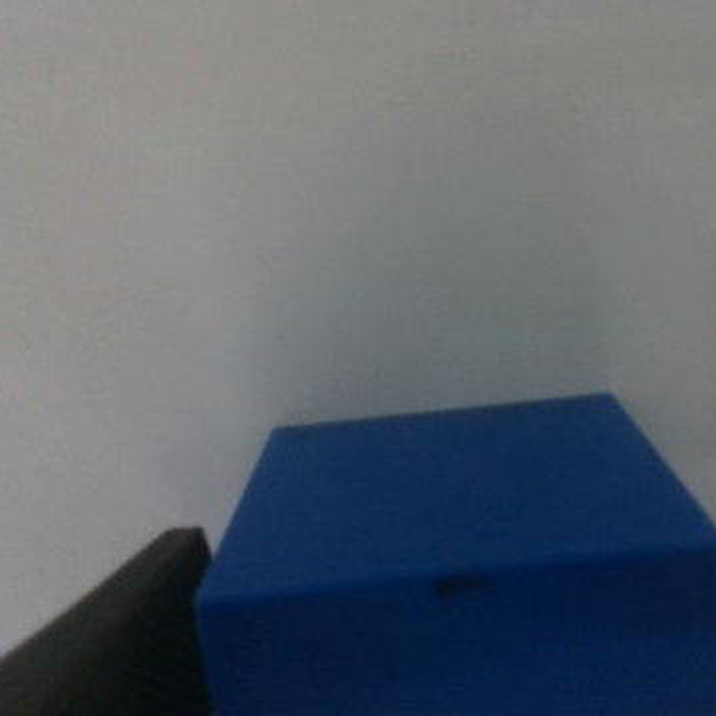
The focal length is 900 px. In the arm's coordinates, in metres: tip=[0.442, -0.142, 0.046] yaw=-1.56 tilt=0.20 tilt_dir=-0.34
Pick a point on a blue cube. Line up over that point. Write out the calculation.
Blue cube: at (464, 547)
Where the gripper would land: (501, 578)
Gap right in the picture ~ -0.005 m
Gap up in the picture ~ 0.013 m
Picture right, in the arm's axes = (cos(yaw), sin(yaw)) = (cos(-1.56), sin(-1.56)) = (0.011, -1.000)
Picture up, in the arm's axes = (-sin(yaw), cos(yaw)) = (1.000, 0.011)
Move = gap right * picture right + gap up * picture up = -0.005 * (0.011, -1.000) + 0.013 * (1.000, 0.011) = (0.013, 0.005) m
Goal = tip + move = (0.442, -0.142) + (0.013, 0.005) = (0.455, -0.137) m
Length of the move = sqrt(0.013**2 + 0.005**2) = 0.014 m
Lined up already (within 0.02 m)? 0.014 < 0.02, so yes
